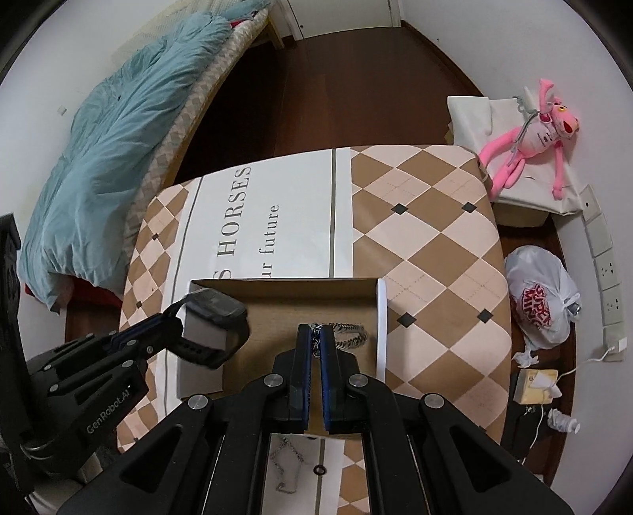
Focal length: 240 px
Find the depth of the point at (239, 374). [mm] 243 millimeters
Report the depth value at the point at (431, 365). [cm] 19.8 centimeters
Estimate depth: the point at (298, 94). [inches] 42.0 inches
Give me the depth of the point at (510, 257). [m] 0.521 meters
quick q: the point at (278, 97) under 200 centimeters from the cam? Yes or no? Yes
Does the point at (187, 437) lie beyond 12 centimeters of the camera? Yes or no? No
